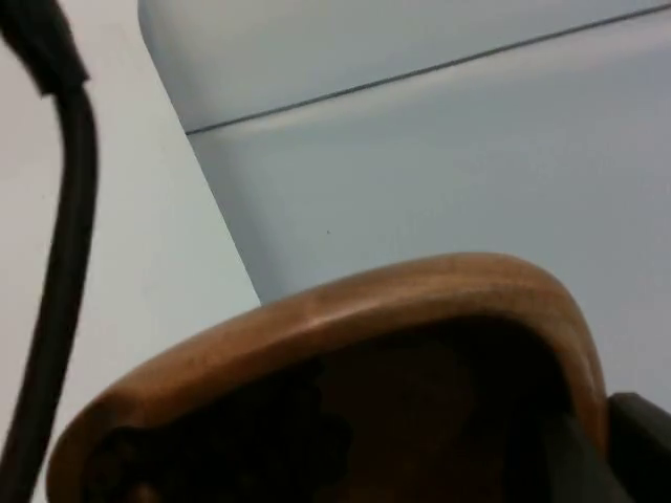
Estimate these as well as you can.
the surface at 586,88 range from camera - 461 mm.
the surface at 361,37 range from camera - 472 mm.
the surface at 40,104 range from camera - 416 mm.
